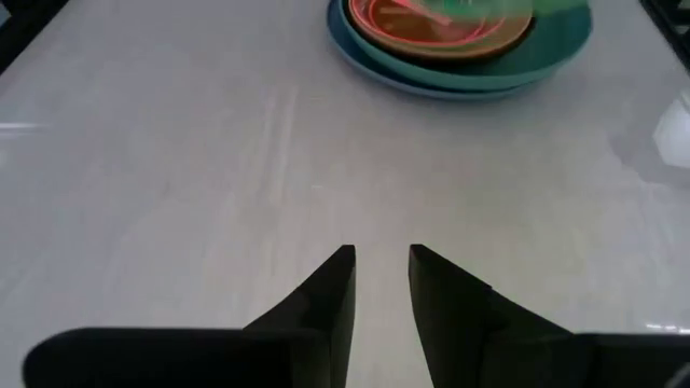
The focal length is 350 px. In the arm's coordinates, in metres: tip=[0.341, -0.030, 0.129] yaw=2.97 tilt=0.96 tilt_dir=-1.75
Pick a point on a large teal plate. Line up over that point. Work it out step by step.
Large teal plate: at (550, 49)
Spot straight below the gripper: (364, 349)
Error right in the image ≈ 0.179 m
Error up in the image ≈ 0.250 m
Image right, in the arm's axes = (cos(yaw), sin(yaw)) = (cos(2.97), sin(2.97)) = (-0.985, 0.171)
Image up, in the arm's axes = (-sin(yaw), cos(yaw)) = (-0.171, -0.985)
Move = error right * image right + error up * image up = 0.179 * (-0.985, 0.171) + 0.250 * (-0.171, -0.985) = (-0.219, -0.216) m
Goal = tip + move = (0.341, -0.030) + (-0.219, -0.216) = (0.122, -0.246) m
Length of the move = sqrt((-0.219)^2 + (-0.216)^2) = 0.308 m
Lined up to begin with (within 0.02 m)? 0.308 >= 0.02, so no
